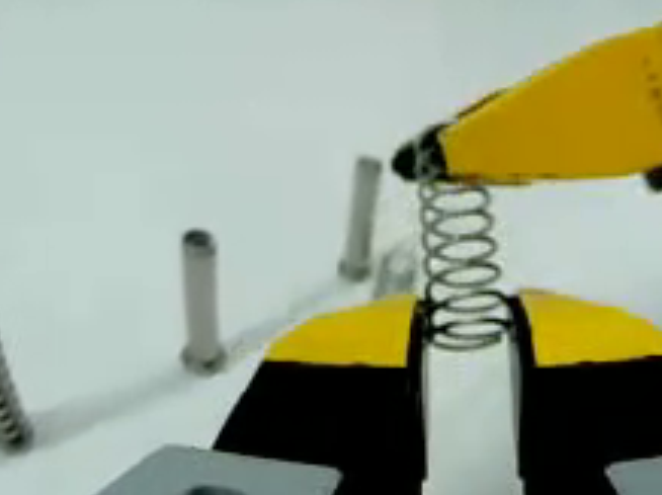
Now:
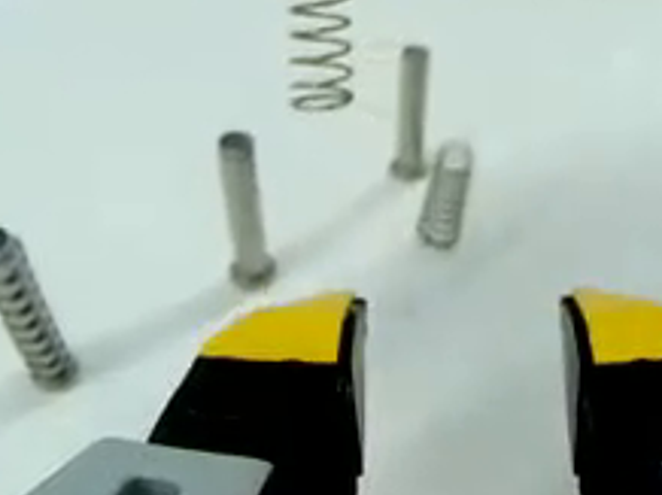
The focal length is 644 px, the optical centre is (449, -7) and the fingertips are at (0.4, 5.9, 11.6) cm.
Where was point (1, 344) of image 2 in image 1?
out of view
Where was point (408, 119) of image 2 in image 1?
[357, 224]
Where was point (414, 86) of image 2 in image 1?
[365, 194]
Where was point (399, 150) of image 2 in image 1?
[347, 252]
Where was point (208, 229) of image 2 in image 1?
[164, 315]
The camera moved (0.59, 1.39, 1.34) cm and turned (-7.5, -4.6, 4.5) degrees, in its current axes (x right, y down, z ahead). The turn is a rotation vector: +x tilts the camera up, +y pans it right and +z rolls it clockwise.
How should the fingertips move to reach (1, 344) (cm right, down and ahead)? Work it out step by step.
In image 1: out of view, so can't triangulate
Depth by eye ~ 14.9 cm
Right of the camera ~ -14.6 cm
Down from the camera ~ 11.5 cm
From the fingertips = (right, down, depth) - fingertips = (-14.6, 11.5, 14.9) - (0.4, 5.9, 11.6) = (-15.0, 5.6, 3.3) cm
Between the fingers? no
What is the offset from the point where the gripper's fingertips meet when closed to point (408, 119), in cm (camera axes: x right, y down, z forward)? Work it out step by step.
In image 1: (357, 224)
Lens distortion: too large to triangulate
Depth by eye ~ 26.1 cm
Right of the camera = (x - centre x) * depth / focal length = (408 - 449) * 26.1 / 644 = -1.7 cm
Down from the camera = (y - centre y) * depth / focal length = (119 - (-7)) * 26.1 / 644 = 5.1 cm
From the fingertips = (right, down, depth) - fingertips = (-1.7, 5.1, 26.1) - (0.4, 5.9, 11.6) = (-2.1, -0.8, 14.5) cm
Between the fingers? no
